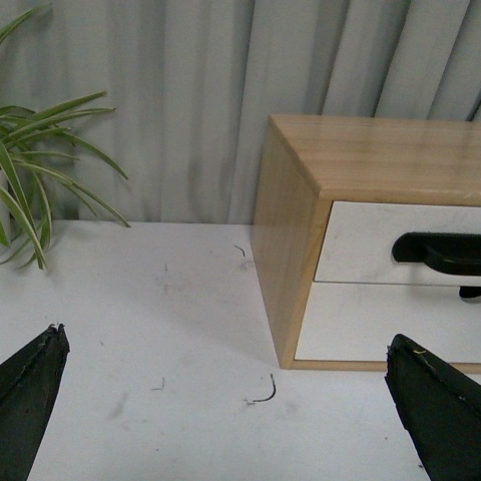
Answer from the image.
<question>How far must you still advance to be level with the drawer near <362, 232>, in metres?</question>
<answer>0.218 m</answer>
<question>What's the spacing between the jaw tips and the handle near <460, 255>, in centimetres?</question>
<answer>31.4 cm</answer>
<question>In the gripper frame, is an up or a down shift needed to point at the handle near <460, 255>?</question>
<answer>down</answer>
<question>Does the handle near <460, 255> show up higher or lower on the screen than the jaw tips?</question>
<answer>higher</answer>
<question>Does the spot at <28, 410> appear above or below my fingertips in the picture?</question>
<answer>below</answer>
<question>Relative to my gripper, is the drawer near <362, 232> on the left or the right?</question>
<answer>right</answer>
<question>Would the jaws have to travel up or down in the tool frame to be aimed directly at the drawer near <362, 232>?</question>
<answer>down</answer>
